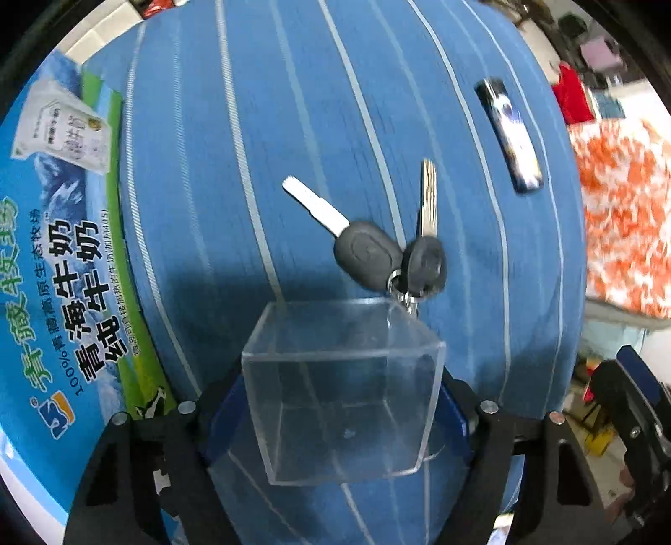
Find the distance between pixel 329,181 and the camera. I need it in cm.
11.5 cm
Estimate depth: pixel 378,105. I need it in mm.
110 mm
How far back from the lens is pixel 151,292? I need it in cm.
11.3 cm
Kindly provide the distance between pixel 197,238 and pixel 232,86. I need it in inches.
3.3 in
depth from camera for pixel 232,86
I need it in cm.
9.8 cm
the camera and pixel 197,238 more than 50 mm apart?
Yes
